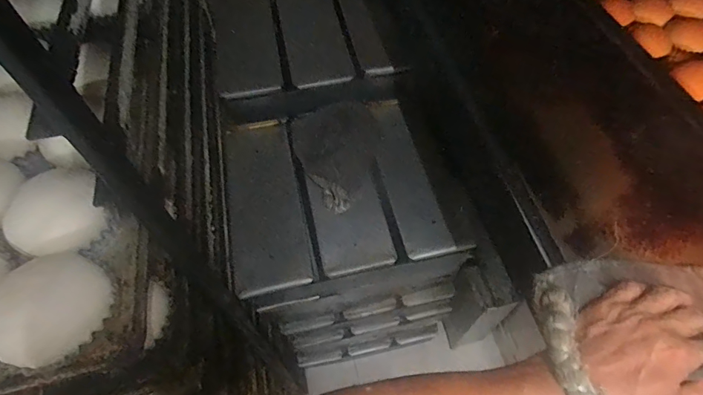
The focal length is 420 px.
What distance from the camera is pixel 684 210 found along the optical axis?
1.440 feet

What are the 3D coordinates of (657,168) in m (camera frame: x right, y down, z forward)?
(0.354, -0.033, 0.472)

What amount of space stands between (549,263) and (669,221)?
14.7 centimetres

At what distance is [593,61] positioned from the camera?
0.588 metres

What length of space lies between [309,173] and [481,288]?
536 millimetres

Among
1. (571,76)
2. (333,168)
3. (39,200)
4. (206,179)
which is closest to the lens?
(39,200)

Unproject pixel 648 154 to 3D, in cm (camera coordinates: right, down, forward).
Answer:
(35.3, -5.2, 48.5)

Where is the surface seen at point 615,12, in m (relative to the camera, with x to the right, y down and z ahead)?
(0.552, -0.387, 0.854)

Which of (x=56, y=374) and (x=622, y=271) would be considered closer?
(x=56, y=374)

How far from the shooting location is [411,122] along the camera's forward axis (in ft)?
2.971

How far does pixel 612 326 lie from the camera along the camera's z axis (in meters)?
0.341

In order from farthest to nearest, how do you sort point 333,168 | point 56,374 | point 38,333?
point 333,168 > point 56,374 > point 38,333

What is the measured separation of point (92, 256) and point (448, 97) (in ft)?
2.301

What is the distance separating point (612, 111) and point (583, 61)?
0.342 feet

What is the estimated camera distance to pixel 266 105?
0.866 metres

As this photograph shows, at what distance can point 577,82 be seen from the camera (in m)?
0.561

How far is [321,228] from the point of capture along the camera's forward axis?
750 millimetres

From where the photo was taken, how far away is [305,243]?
748mm

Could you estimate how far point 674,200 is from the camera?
447 mm

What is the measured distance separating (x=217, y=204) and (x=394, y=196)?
31.2cm

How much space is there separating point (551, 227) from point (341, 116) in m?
0.540

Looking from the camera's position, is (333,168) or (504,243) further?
(504,243)

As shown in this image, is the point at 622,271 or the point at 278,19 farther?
the point at 278,19
